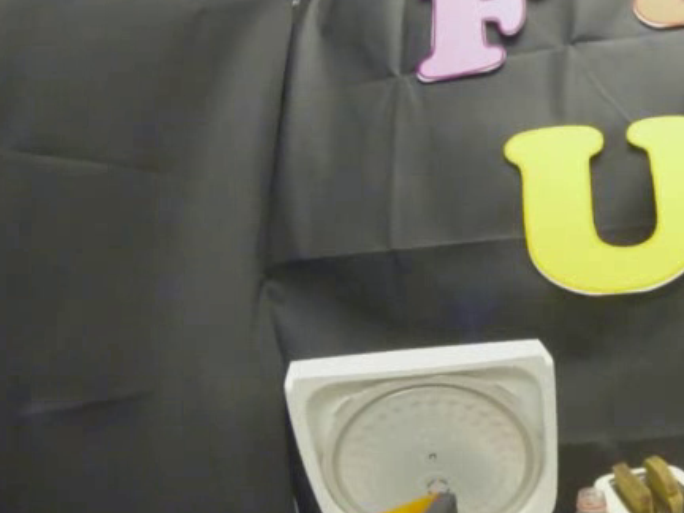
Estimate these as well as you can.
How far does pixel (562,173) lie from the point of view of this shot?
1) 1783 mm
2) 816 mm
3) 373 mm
2

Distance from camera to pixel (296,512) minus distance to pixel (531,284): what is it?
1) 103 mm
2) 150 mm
2

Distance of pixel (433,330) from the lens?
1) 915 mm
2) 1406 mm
1

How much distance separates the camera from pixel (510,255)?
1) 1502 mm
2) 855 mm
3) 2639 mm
2

